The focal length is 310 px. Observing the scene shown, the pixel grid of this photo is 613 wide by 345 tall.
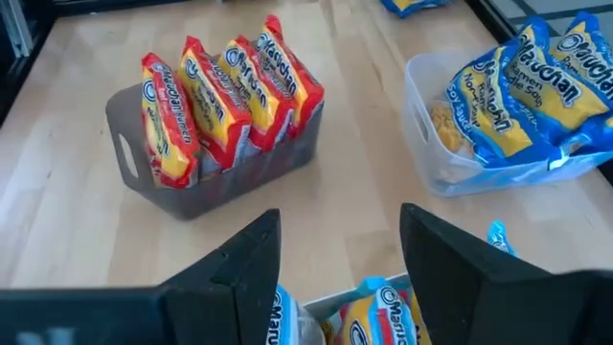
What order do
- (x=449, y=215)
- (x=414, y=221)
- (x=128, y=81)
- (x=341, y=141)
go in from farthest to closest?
(x=128, y=81), (x=341, y=141), (x=449, y=215), (x=414, y=221)

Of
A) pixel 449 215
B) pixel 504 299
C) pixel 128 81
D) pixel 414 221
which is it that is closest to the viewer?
pixel 504 299

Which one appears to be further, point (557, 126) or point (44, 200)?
point (44, 200)

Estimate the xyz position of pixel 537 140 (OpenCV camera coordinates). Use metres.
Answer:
(0.194, -0.028, 0.260)

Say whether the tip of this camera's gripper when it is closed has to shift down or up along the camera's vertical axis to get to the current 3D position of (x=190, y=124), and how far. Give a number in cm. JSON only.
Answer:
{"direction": "up", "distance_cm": 6.1}

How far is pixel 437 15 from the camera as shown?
19.70 inches

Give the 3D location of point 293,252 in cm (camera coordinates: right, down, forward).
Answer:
(-1.3, 7.5, 29.6)

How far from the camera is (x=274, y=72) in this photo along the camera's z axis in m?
0.302

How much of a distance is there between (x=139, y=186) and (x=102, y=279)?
96mm

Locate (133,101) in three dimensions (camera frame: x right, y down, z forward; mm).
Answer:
(-180, -75, 320)

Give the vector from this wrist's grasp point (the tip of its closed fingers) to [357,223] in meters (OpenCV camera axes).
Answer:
(0.040, 0.031, 0.201)

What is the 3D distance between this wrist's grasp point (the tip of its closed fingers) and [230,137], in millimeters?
186

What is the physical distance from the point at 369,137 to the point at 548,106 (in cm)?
17.2

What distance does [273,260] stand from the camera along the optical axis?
0.296 ft

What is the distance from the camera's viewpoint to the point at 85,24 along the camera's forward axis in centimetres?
54.1

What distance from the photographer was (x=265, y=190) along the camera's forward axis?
1.109 feet

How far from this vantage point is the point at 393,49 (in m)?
0.458

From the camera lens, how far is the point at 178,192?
284 millimetres

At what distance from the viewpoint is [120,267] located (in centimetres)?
29.4

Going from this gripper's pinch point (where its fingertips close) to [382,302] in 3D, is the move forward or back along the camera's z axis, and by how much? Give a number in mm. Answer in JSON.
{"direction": "forward", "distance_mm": 63}

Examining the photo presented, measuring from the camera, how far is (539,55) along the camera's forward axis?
0.900 feet

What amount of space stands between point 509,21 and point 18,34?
746 mm

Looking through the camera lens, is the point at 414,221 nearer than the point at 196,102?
Yes

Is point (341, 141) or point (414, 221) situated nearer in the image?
point (414, 221)

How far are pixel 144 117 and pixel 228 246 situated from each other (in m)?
0.292

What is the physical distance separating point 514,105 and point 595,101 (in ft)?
0.185
